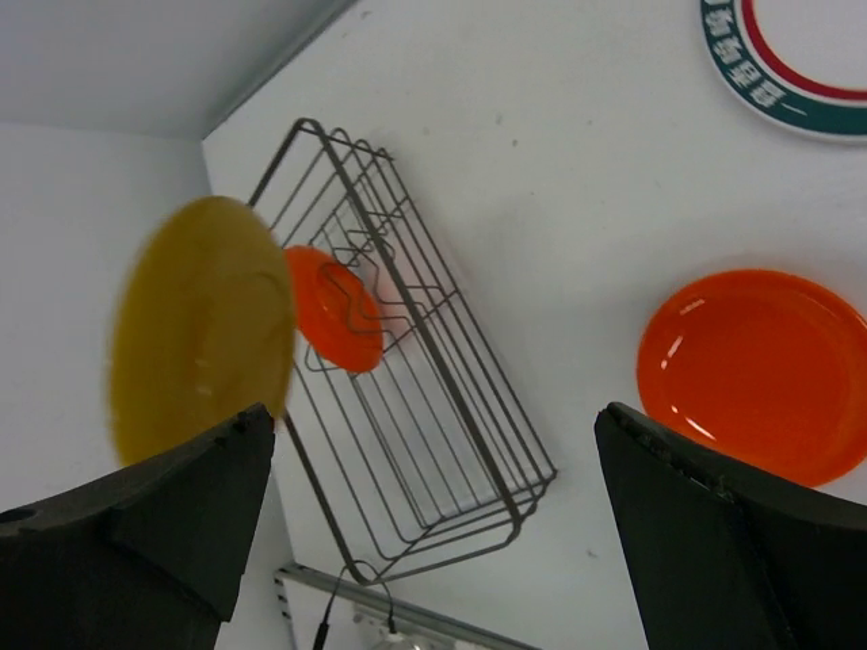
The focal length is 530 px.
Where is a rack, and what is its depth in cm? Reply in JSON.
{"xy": [426, 461], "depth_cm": 59.0}
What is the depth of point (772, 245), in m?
0.336
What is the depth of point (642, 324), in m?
0.403
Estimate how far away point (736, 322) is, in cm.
35.2
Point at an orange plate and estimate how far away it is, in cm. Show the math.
Location: (339, 314)
Edges: (326, 255), (348, 370)
Apparent size = √((348 - 326)² + (370 - 255)²) = 117 px
Physical size ≈ 12.0 cm
Distance = focal length · physical size / apparent size = 530 · 12.0 / 117 = 54.4 cm
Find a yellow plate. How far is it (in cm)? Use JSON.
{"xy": [203, 341], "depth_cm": 20.9}
